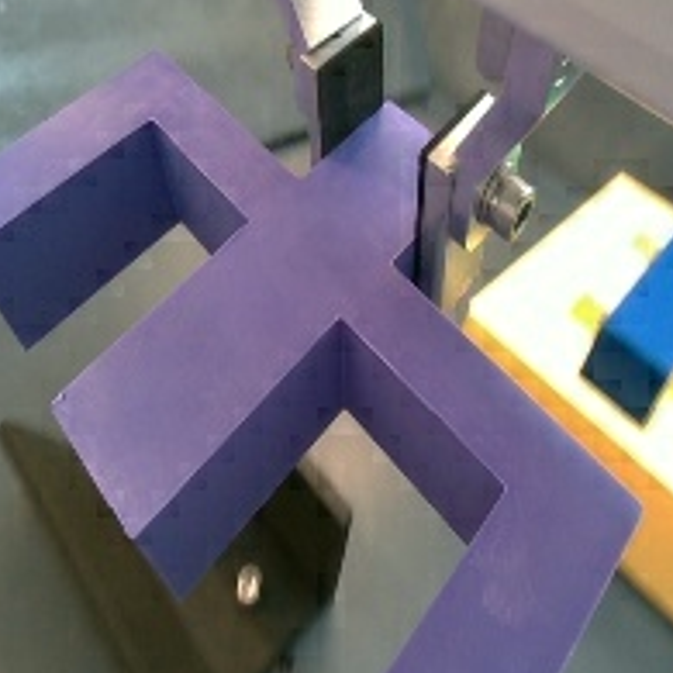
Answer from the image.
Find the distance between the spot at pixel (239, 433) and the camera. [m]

0.112 metres

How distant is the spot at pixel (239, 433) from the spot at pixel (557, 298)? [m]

0.255 metres

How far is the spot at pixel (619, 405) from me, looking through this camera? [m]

0.263 metres

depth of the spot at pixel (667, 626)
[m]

0.258 metres

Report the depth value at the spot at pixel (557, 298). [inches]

12.4 inches

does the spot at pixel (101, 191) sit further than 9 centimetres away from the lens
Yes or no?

yes

